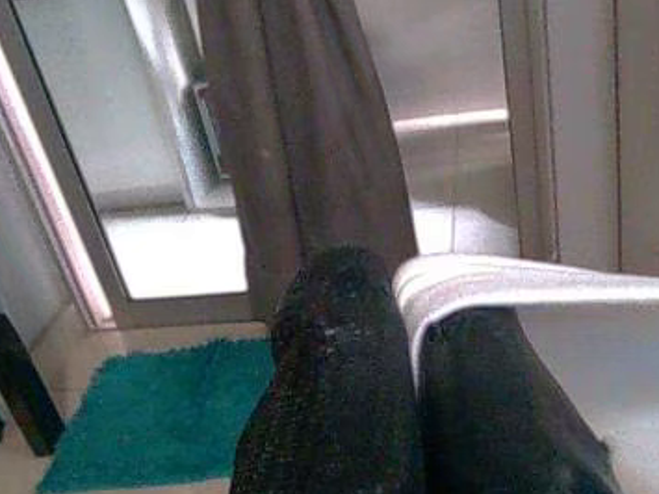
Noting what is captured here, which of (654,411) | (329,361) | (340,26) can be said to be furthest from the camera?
(340,26)

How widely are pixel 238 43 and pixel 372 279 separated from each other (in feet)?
3.301

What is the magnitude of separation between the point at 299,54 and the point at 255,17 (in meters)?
0.079

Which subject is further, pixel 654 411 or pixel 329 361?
pixel 654 411

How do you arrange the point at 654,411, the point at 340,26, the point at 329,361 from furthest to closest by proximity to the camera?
the point at 340,26
the point at 654,411
the point at 329,361

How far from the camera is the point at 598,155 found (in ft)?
3.950

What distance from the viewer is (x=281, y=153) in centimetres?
109.6

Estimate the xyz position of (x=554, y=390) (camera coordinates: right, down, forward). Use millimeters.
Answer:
(21, 13, 70)

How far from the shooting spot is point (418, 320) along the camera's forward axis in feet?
0.266

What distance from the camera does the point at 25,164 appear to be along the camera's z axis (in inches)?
54.61

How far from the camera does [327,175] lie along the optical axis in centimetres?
109.5

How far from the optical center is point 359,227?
1.134m

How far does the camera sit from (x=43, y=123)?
135.1 centimetres

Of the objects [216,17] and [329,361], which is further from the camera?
[216,17]

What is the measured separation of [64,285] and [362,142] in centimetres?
75.4

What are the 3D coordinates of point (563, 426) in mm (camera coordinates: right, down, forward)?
(20, 15, 65)

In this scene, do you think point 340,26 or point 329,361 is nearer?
point 329,361

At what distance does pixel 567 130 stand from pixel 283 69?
0.477 m

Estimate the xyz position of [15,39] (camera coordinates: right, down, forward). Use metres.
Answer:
(-0.538, -0.355, 1.286)

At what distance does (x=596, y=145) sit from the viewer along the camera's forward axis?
119.6 cm

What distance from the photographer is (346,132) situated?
105.9cm
